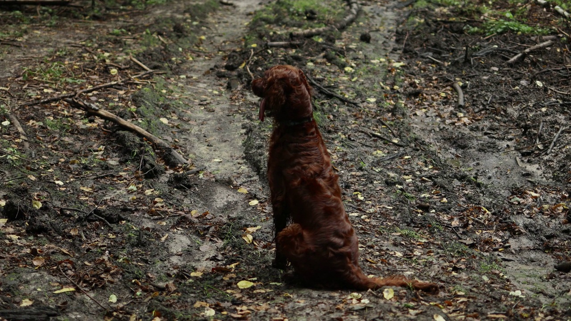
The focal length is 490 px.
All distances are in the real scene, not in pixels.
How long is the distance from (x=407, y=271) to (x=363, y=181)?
2.57 metres

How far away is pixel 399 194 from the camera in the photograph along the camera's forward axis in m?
7.64

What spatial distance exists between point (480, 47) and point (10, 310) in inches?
456

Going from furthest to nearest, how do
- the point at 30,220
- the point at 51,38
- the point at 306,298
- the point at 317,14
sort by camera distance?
the point at 317,14
the point at 51,38
the point at 30,220
the point at 306,298

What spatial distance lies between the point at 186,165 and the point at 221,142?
1.05m

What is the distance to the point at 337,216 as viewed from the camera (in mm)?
4824

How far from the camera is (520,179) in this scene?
27.0ft

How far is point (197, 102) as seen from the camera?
395 inches

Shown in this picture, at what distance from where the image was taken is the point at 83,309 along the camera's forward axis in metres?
4.55

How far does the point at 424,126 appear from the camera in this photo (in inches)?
384

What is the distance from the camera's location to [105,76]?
10086 millimetres

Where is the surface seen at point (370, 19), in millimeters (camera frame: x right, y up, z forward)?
(2521, 4198, 14680)

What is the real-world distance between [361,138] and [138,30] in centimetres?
692

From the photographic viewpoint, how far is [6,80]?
30.9 ft

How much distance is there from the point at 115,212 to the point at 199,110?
3.76m

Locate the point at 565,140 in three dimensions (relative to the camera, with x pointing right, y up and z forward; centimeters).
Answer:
(498, 35, 874)

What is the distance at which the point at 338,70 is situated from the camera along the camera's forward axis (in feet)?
36.6

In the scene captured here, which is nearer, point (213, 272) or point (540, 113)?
point (213, 272)

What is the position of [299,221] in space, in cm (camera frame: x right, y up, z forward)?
(14, -62, 494)

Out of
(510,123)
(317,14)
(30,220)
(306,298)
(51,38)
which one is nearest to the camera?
(306,298)

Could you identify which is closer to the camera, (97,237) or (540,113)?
(97,237)

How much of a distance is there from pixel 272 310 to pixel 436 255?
8.12 feet

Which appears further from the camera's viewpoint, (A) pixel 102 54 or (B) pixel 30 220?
(A) pixel 102 54
